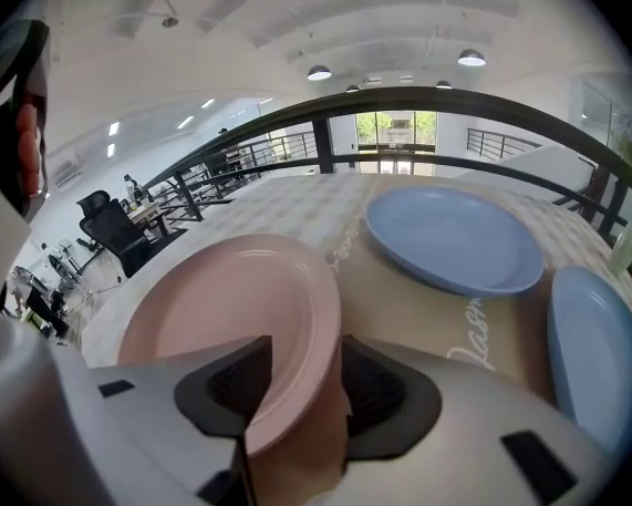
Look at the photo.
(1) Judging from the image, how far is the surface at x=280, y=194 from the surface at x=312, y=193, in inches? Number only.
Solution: 4.1
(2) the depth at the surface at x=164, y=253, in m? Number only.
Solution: 0.326
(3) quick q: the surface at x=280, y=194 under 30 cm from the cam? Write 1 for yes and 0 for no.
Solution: 0
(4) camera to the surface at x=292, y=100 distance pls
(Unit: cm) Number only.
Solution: 411.7
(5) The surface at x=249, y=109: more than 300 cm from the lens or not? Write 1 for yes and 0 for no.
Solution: 1
